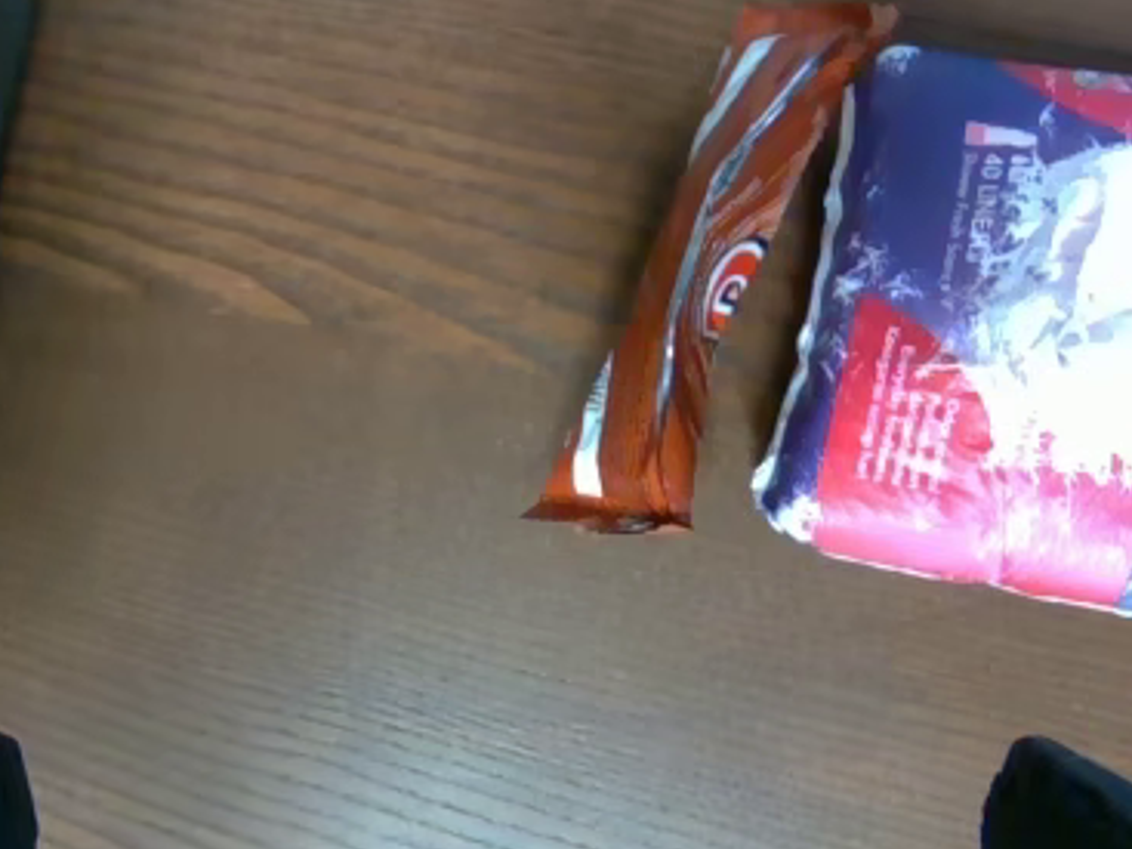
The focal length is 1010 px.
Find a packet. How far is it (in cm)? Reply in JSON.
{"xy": [624, 480], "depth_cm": 26.7}
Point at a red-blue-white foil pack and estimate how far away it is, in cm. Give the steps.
Position in the image: (1047, 439)
Edges: (1013, 587), (1118, 76)
Apparent span = √((1118 − 1013)² + (587 − 76)²) = 522 px
True span ≈ 13.2 cm
Distance = focal length × true span / apparent span = 1010 × 13.2 / 522 = 25.5 cm
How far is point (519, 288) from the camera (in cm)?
32.1
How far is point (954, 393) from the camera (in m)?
0.243
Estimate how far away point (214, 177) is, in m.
0.337
